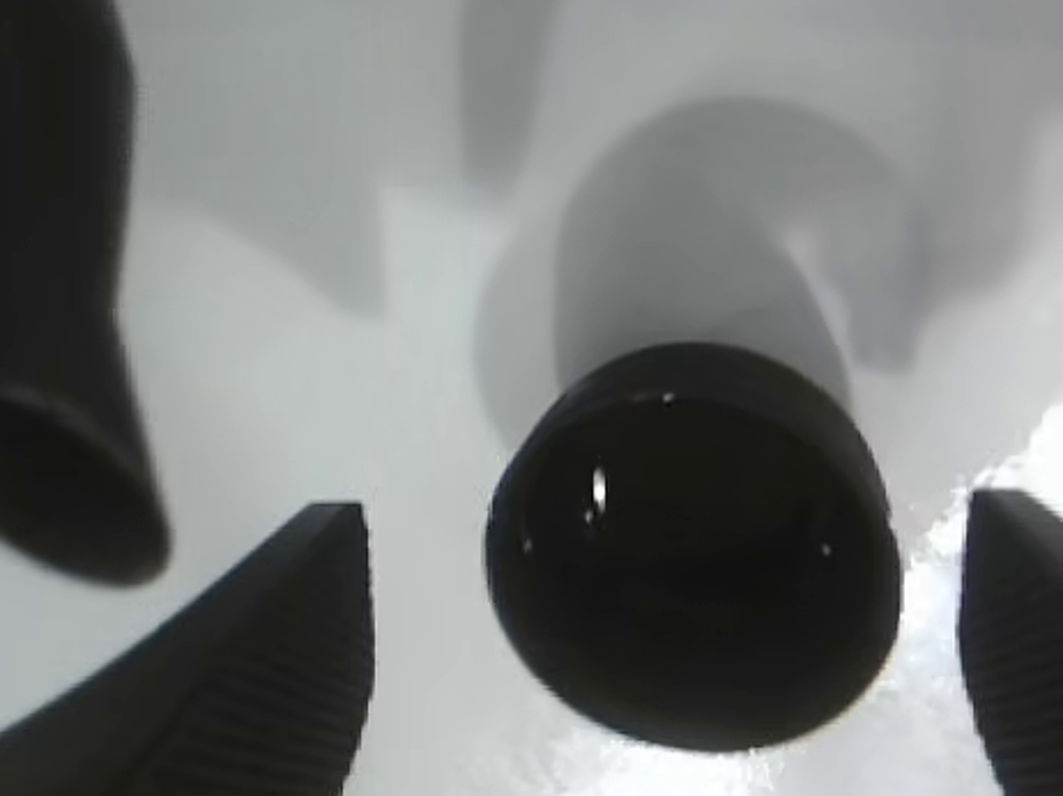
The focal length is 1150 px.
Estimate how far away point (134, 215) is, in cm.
18.2
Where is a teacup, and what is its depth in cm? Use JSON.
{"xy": [693, 573], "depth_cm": 17.3}
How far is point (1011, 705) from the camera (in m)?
0.105
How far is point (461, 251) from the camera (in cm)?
17.6
